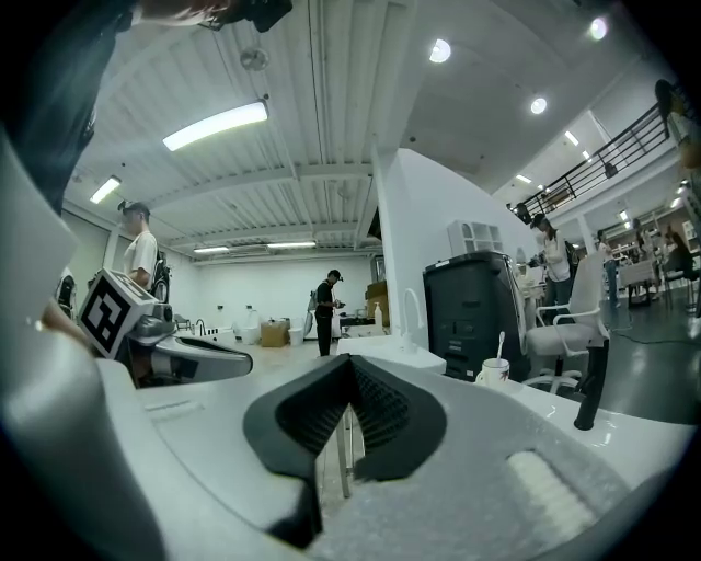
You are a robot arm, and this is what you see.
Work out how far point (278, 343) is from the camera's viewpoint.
3.89 meters.
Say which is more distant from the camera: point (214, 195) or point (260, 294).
Point (260, 294).
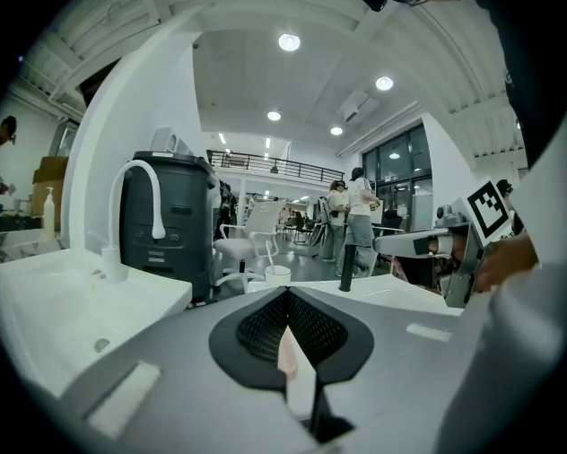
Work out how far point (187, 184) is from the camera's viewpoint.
0.67 meters.
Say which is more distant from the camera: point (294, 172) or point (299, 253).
Point (294, 172).
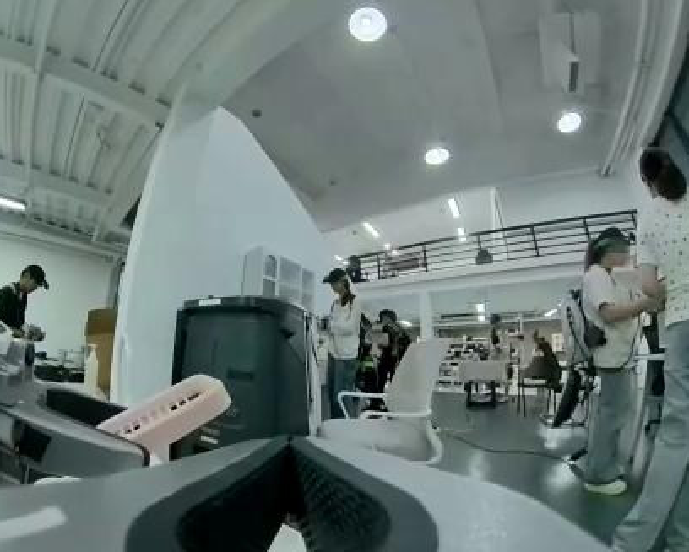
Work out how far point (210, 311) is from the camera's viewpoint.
0.98 meters.
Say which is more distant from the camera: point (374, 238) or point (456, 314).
Point (374, 238).
